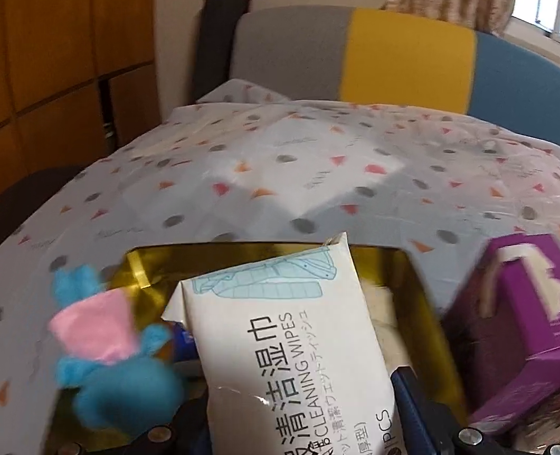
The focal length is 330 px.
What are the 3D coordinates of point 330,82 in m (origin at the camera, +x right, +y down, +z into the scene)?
(0.144, -0.456, 0.931)

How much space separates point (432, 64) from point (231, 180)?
73.4 centimetres

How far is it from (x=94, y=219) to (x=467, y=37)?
1067 millimetres

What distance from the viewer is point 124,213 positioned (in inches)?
17.77

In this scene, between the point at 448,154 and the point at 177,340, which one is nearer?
the point at 177,340

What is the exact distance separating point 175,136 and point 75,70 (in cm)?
60.1

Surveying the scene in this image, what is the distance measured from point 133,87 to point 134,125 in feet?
0.570

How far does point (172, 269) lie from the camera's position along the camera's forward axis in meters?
0.327

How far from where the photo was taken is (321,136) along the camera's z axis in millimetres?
605

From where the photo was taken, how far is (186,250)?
313mm

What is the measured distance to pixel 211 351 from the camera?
0.093m

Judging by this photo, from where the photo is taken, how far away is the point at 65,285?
21.6 centimetres

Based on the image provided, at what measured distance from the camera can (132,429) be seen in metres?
0.161

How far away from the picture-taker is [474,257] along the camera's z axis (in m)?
0.372

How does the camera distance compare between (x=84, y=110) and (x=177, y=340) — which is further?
(x=84, y=110)

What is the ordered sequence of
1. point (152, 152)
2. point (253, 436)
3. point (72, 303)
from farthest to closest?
point (152, 152)
point (72, 303)
point (253, 436)

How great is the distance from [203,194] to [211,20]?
0.931 metres

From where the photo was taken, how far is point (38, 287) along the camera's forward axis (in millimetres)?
338

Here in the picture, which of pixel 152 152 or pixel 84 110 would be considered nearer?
pixel 152 152

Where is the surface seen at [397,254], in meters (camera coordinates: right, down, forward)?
(0.111, 0.023, 0.293)

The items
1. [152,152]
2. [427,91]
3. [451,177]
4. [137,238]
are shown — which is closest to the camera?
[137,238]

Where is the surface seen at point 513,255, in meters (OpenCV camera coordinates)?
(0.149, 0.012, 0.168)

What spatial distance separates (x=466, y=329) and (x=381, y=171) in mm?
392
